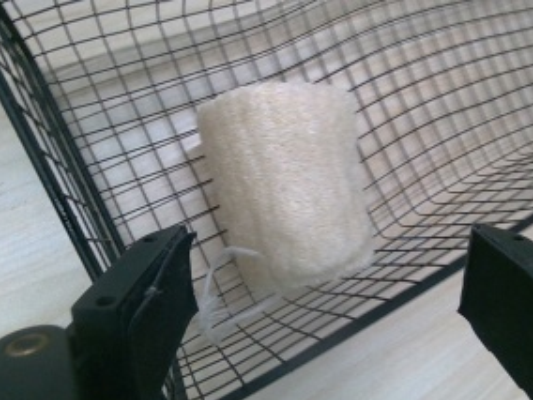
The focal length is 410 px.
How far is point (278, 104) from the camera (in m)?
0.144
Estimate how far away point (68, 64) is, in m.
0.180
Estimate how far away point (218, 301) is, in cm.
19.5
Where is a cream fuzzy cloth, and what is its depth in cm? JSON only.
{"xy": [276, 126], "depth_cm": 14.4}
